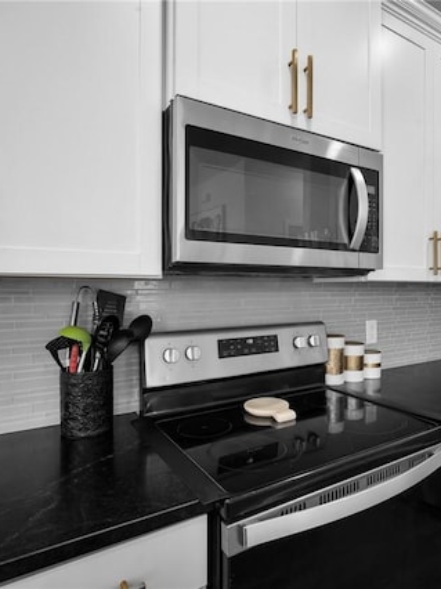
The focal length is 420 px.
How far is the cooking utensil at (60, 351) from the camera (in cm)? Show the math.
Edge pixels: (68, 339), (62, 370)
Real size ≈ 8.4 cm
Apparent size = √((68 - 62)² + (370 - 339)²) = 32 px
Distance from the camera = focal length · real size / apparent size = 420 · 8.4 / 32 = 110.2 cm
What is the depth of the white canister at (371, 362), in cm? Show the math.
Edge pixels: (372, 349), (372, 379)
Real size ≈ 13.0 cm
Apparent size = 379 - 349 = 30 px
Distance from the camera = focal length · real size / apparent size = 420 · 13.0 / 30 = 182.0 cm
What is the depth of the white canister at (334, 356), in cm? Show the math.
Edge pixels: (336, 334), (334, 385)
Real size ≈ 20.7 cm
Apparent size = √((336 - 334)² + (385 - 334)²) = 51 px
Distance from the camera = focal length · real size / apparent size = 420 · 20.7 / 51 = 170.5 cm
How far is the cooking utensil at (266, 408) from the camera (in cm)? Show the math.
Edge pixels: (243, 403), (296, 417)
Real size ≈ 17.4 cm
Apparent size = √((296 - 243)² + (417 - 403)²) = 55 px
Distance from the camera = focal length · real size / apparent size = 420 · 17.4 / 55 = 132.9 cm
